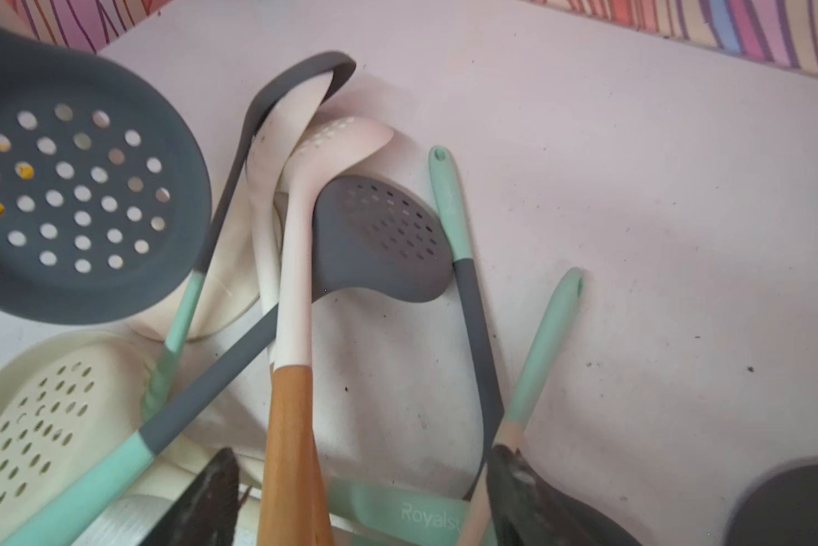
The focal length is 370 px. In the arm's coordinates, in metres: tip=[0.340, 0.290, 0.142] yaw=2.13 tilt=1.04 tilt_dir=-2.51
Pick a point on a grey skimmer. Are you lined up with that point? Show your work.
Grey skimmer: at (46, 194)
Going straight down, the gripper lands at: (385, 489)
Offset right in the picture ≈ -0.137 m
Offset up in the picture ≈ 0.098 m
Picture right, in the arm's axes = (cos(yaw), sin(yaw)) = (cos(2.13), sin(2.13)) = (-0.531, 0.848)
Picture up, in the arm's axes = (-sin(yaw), cos(yaw)) = (-0.848, -0.531)
Move = offset right * picture right + offset up * picture up = -0.137 * (-0.531, 0.848) + 0.098 * (-0.848, -0.531) = (-0.010, -0.168) m
Target = tip + move = (0.340, 0.290) + (-0.010, -0.168) = (0.330, 0.122) m
Length of the move = sqrt((-0.010)^2 + (-0.168)^2) = 0.168 m
Lined up (within 0.02 m)? 0.168 >= 0.02, so no
